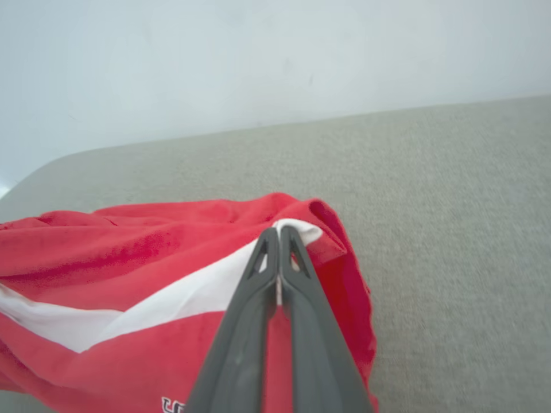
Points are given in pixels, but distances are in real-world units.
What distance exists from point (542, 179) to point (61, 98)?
857 mm

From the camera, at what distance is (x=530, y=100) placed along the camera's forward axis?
0.291 m

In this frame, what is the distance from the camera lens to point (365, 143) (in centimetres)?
30.0

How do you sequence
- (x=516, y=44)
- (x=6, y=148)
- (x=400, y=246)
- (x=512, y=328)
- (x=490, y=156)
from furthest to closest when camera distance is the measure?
(x=6, y=148), (x=516, y=44), (x=490, y=156), (x=400, y=246), (x=512, y=328)

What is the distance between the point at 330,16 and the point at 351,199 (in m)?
0.342

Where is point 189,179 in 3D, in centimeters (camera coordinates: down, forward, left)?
(-3.1, 33.7, 10.0)

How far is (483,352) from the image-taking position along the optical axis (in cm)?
13.6

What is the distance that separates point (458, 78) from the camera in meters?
0.440

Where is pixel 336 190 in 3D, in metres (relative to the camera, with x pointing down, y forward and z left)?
(-0.014, 0.253, -0.055)

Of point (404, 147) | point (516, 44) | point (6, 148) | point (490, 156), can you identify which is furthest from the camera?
point (6, 148)

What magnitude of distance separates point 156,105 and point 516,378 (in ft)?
2.242

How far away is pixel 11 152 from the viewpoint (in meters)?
0.835

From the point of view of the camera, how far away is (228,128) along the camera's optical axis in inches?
24.13

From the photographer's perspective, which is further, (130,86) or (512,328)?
(130,86)

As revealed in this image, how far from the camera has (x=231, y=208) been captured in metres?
0.253

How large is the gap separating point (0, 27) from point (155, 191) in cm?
58.6

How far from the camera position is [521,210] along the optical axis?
18.7 cm

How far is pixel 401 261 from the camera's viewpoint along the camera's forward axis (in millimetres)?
185

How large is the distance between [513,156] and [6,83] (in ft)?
3.158

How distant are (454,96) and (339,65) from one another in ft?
0.644

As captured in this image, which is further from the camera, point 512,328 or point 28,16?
point 28,16

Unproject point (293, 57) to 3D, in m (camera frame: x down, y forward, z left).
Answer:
(-0.249, 0.487, -0.031)

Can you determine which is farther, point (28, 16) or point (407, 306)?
point (28, 16)
